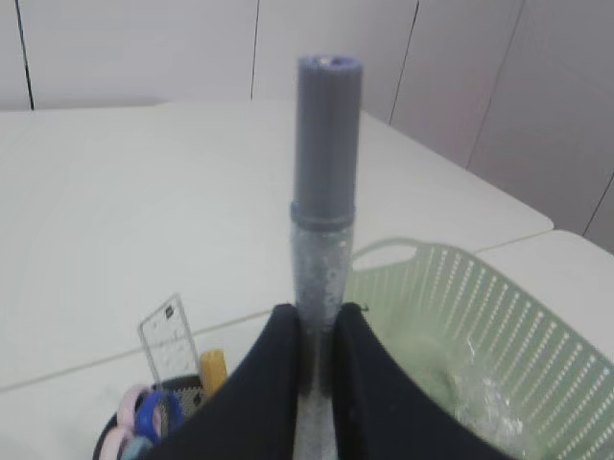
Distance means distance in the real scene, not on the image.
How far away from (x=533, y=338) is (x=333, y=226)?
32.4 centimetres

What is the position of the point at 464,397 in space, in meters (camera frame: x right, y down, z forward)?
(0.113, 0.131, 0.342)

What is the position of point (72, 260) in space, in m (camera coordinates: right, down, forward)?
(-0.230, 0.045, 0.466)

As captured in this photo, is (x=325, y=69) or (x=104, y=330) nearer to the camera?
(x=325, y=69)

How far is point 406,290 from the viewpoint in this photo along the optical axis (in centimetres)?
41.4

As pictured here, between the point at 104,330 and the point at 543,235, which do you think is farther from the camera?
the point at 543,235

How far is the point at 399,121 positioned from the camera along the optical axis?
114.9 cm

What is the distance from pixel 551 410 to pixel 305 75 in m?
0.352

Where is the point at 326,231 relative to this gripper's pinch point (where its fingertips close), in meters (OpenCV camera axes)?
(0.002, -0.028, -0.023)

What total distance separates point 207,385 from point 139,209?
14.29 inches

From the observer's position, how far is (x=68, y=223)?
516 mm

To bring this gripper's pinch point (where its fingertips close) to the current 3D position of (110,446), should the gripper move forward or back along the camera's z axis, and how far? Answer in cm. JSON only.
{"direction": "forward", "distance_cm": 7.6}

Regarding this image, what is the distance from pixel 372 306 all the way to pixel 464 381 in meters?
0.091

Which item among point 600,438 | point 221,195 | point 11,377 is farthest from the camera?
point 221,195

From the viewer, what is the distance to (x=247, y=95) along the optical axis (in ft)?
3.113

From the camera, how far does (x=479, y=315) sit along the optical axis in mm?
399

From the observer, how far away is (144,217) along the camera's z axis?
1.791ft

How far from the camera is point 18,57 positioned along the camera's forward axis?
743mm

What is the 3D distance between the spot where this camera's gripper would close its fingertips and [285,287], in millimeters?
356

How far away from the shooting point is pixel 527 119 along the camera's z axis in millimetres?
1190

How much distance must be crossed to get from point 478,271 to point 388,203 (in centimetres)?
27.0

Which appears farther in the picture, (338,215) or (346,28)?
(346,28)

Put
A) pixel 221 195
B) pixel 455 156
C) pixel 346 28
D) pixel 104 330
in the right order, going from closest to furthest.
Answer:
1. pixel 104 330
2. pixel 221 195
3. pixel 346 28
4. pixel 455 156

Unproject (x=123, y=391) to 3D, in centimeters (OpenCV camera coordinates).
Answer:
(-13.5, 13.0, 35.0)

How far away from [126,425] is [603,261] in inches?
23.66

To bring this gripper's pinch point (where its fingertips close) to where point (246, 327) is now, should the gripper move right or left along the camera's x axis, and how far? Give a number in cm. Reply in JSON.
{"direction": "left", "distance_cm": 5.6}

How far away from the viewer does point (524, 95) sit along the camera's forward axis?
1.185m
